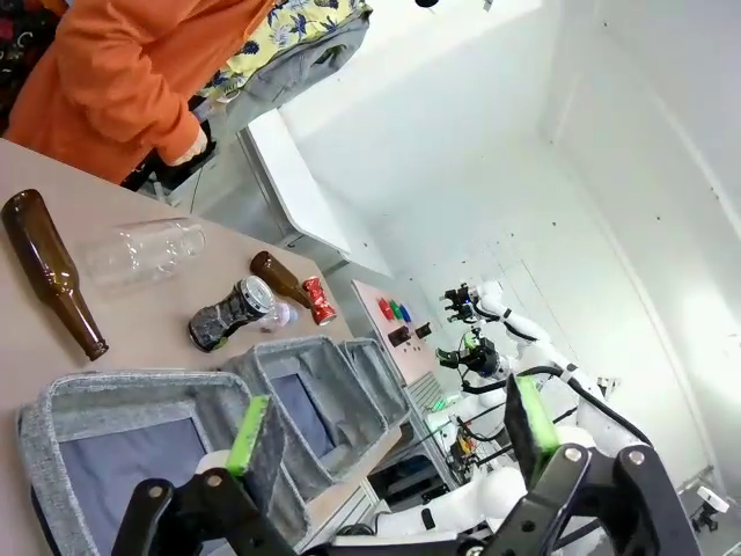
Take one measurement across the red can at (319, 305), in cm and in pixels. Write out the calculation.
True size ≈ 12.5 cm
Opposite edges: (306, 279), (328, 323)
Size in the image = √((328 − 306)² + (323 − 279)²) = 49 px
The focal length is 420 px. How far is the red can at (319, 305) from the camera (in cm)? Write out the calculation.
Distance from the camera = focal length × true size ÷ size in the image = 420 × 12.5 ÷ 49 = 107.1 cm
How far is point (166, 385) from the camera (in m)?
0.40
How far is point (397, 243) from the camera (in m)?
3.94
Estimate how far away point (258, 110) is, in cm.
121.3
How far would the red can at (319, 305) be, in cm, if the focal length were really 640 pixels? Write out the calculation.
Distance from the camera = focal length × true size ÷ size in the image = 640 × 12.5 ÷ 49 = 163.3 cm
